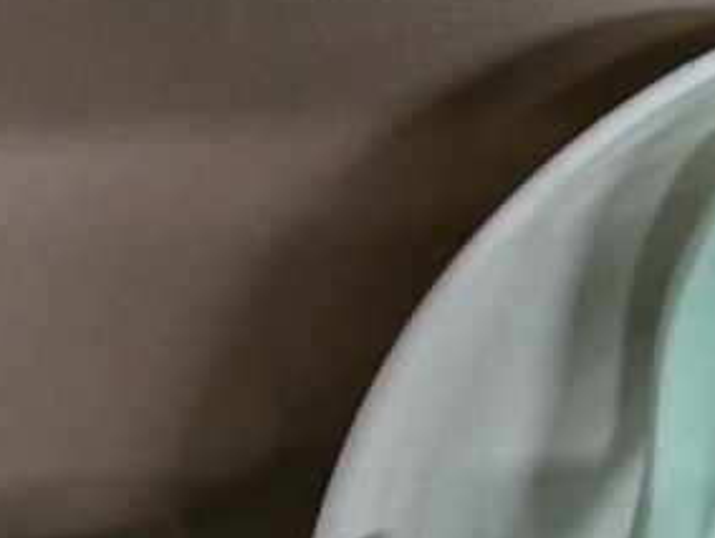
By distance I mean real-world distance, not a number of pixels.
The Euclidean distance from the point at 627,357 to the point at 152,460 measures eight centimetres.
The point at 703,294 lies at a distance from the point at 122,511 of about ten centimetres.
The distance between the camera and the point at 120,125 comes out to fourteen centimetres.
